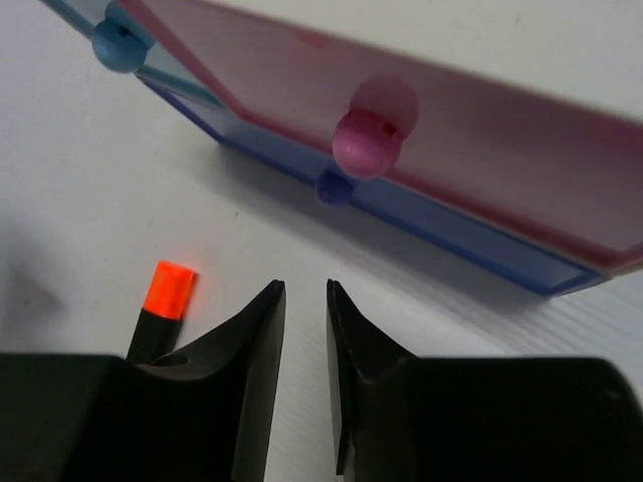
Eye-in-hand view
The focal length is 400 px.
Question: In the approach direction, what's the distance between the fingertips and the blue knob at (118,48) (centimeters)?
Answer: approx. 6.8 cm

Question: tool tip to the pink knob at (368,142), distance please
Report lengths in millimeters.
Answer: approx. 67 mm

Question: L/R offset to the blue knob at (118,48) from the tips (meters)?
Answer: left by 0.071 m

